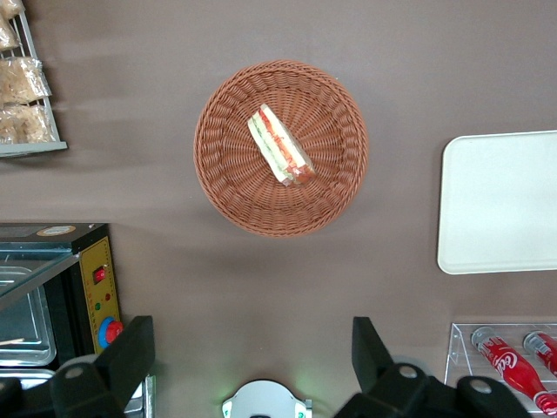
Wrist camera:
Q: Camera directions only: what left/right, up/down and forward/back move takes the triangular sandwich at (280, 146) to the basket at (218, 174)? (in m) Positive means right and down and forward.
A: [-0.112, 0.031, 0.095]
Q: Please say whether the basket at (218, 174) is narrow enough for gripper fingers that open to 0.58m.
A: yes
